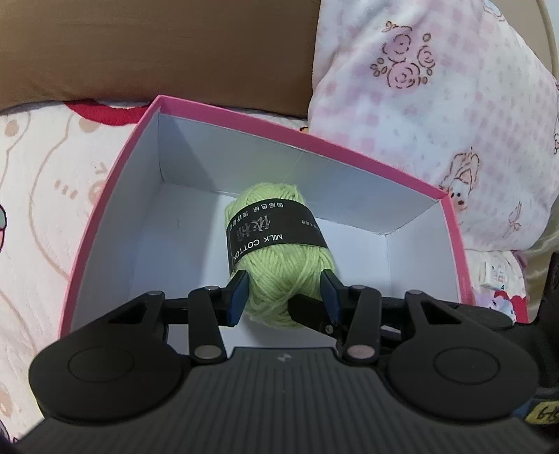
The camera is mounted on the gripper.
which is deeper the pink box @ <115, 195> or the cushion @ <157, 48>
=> It's the cushion.
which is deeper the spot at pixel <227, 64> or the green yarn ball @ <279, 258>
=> It's the spot at pixel <227, 64>.
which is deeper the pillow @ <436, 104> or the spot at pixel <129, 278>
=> It's the pillow @ <436, 104>.
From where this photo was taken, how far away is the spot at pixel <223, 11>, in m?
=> Close to 0.201 meters.
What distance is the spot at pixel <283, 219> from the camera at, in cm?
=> Approximately 16.1 centimeters.
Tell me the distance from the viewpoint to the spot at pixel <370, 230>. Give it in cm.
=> I'd say 30.9 centimeters.
